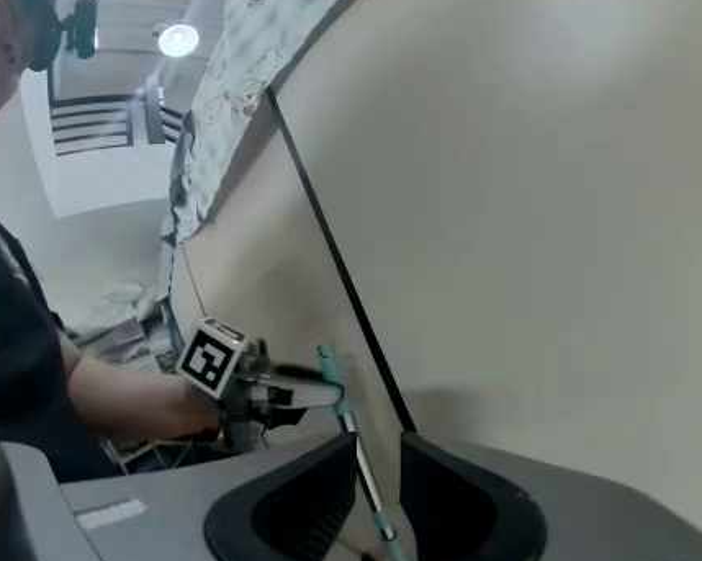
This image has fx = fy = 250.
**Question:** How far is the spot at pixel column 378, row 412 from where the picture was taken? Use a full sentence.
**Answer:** Seen from the camera, the spot at pixel column 378, row 412 lies at a depth of 0.347m.

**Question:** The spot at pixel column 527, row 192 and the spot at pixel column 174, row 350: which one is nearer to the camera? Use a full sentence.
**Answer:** Of the spot at pixel column 527, row 192 and the spot at pixel column 174, row 350, nearest the camera position is the spot at pixel column 527, row 192.

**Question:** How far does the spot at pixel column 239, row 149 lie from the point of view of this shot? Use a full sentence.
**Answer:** The depth of the spot at pixel column 239, row 149 is 0.451m.

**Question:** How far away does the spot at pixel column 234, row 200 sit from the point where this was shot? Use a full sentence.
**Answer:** The camera sees the spot at pixel column 234, row 200 at a depth of 0.528m.

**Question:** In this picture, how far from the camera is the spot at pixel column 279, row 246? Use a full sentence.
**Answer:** In camera coordinates, the spot at pixel column 279, row 246 has a depth of 0.433m.

